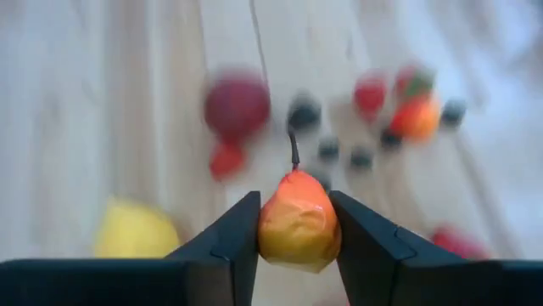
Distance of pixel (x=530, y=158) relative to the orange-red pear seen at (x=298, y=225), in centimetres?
22.5 centimetres
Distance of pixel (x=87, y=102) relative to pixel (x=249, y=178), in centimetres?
13.7 centimetres
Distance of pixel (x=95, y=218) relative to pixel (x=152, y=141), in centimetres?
6.3 centimetres
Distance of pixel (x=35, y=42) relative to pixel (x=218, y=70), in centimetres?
15.1 centimetres
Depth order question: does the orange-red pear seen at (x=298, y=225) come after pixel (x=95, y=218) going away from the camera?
No
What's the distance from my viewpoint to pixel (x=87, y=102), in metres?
0.207 metres
